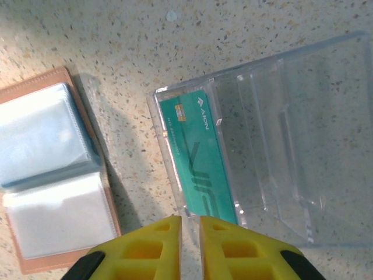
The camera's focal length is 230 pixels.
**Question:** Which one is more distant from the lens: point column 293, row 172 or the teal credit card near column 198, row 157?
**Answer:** point column 293, row 172

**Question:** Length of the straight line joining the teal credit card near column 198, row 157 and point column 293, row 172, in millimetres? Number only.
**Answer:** 80

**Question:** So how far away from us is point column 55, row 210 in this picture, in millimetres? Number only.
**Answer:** 191

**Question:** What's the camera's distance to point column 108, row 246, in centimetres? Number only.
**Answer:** 6.6

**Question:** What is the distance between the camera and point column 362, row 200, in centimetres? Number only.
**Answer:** 17.0

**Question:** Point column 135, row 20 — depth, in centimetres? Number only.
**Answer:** 16.3

